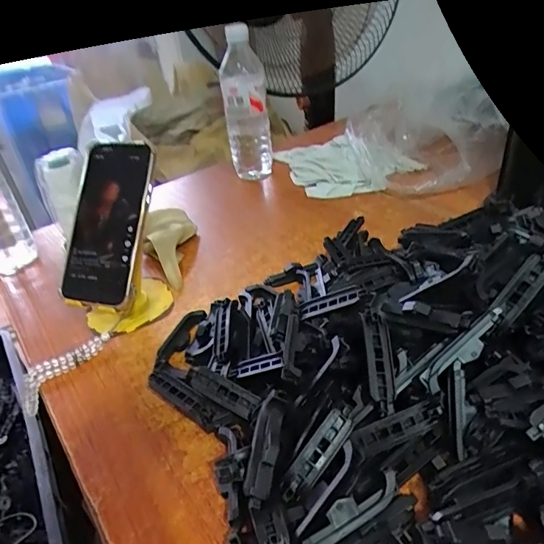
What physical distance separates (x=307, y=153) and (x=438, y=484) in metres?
0.589

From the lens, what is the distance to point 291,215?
25.47 inches

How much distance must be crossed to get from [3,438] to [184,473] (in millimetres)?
615

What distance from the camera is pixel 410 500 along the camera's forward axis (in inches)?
11.16

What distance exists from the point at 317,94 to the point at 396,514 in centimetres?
84.6

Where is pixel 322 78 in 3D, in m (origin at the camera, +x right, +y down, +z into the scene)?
(0.104, -0.402, 0.911)

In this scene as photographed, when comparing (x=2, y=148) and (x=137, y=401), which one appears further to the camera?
(x=2, y=148)

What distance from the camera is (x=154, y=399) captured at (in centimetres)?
38.2

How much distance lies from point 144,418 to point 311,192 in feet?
1.416

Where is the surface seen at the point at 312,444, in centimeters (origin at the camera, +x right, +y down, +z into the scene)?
(2.7, 11.4, 29.1)

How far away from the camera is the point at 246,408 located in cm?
33.7

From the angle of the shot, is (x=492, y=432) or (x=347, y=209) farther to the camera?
(x=347, y=209)

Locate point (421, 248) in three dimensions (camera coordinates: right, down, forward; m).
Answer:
(0.126, -0.020, 0.371)

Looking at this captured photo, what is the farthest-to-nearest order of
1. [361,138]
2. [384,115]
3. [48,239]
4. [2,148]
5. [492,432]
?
[2,148], [384,115], [361,138], [48,239], [492,432]

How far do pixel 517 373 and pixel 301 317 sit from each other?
0.163 m

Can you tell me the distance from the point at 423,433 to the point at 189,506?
0.167 metres

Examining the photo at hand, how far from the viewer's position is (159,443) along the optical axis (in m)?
0.342

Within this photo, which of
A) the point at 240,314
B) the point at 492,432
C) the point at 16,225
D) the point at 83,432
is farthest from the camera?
the point at 16,225

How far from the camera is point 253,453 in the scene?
0.291 m

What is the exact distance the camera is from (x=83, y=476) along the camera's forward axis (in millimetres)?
318

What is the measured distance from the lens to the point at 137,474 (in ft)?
1.058

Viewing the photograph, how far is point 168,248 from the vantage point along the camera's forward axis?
0.515 meters

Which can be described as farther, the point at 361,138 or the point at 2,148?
the point at 2,148
